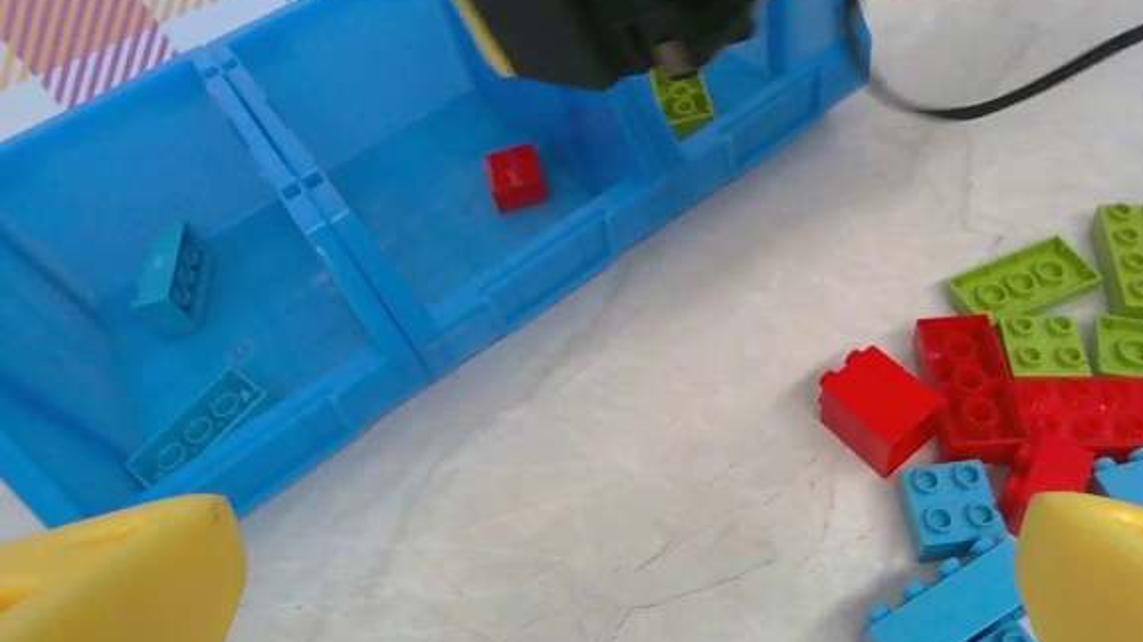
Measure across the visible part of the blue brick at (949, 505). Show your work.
True size ≈ 3.5 cm
Edges: (905, 520), (990, 493)
Apparent size = √((990 - 905)² + (520 - 493)²) = 89 px
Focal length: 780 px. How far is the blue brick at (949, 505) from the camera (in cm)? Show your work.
Depth = focal length × true size / apparent size = 780 × 3.5 / 89 = 30.7 cm
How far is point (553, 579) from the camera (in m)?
0.327
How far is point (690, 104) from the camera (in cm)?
48.3
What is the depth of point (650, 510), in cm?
34.0
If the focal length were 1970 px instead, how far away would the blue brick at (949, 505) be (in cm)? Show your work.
Depth = focal length × true size / apparent size = 1970 × 3.5 / 89 = 77.5 cm
